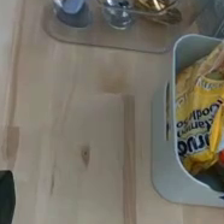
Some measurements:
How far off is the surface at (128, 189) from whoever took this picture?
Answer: The camera depth at the surface at (128, 189) is 35.7 cm.
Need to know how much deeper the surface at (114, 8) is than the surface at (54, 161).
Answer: In this image, the surface at (114, 8) is behind the surface at (54, 161) by roughly 8.3 cm.
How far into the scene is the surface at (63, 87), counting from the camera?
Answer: The camera is separated from the surface at (63, 87) by 38.9 cm.
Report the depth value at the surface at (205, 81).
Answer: Along the camera's viewing axis, the surface at (205, 81) is 32.2 cm out.
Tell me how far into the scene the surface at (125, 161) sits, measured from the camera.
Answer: The depth of the surface at (125, 161) is 36.9 cm.
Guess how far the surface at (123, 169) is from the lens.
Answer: Measured from the camera, the surface at (123, 169) is 36.5 cm away.
